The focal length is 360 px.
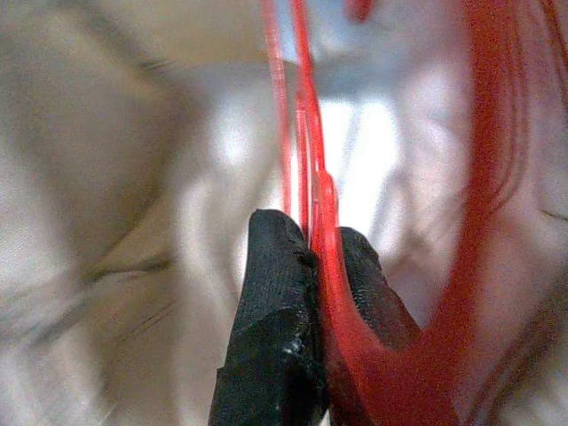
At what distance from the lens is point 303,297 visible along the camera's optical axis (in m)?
0.068

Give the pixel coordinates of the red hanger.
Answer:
(324, 214)

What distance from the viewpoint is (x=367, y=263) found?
0.073 m

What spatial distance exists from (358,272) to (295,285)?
0.48 inches

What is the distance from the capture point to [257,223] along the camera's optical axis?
7.5 centimetres

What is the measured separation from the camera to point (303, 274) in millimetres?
74

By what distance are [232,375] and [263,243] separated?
0.023 m

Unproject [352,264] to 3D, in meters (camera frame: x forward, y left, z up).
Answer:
(0.072, -0.014, -0.011)

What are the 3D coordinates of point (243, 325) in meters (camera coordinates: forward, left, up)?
(0.062, 0.007, -0.020)

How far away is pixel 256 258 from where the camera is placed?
6.7 centimetres

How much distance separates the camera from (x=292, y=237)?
71mm

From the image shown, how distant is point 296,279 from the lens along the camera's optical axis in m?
0.071

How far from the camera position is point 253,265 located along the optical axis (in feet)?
0.218
